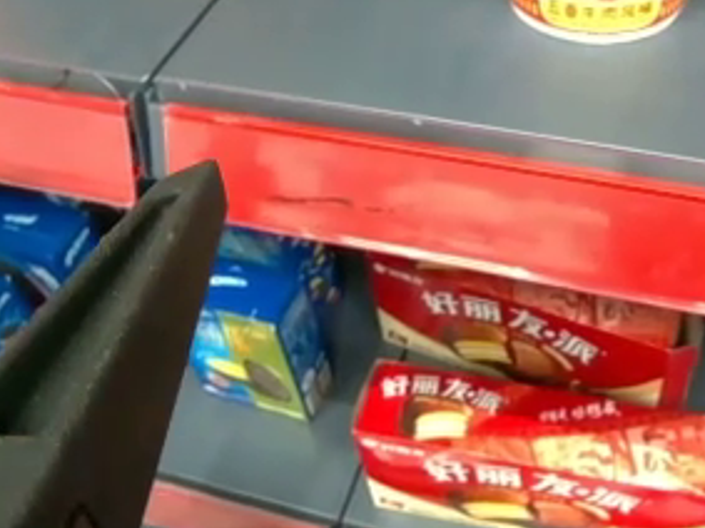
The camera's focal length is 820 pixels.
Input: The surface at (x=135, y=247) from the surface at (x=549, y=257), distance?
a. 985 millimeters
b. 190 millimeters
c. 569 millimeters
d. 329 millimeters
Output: b
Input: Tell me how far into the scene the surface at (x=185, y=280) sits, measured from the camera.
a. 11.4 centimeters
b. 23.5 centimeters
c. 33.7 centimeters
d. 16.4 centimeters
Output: a
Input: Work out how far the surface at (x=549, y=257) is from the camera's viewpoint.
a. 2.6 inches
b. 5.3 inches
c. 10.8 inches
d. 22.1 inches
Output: c
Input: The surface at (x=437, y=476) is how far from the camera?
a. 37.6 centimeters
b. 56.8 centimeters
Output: b
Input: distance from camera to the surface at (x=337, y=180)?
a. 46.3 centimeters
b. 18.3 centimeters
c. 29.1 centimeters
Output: c
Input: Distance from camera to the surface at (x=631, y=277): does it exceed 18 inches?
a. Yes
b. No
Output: b
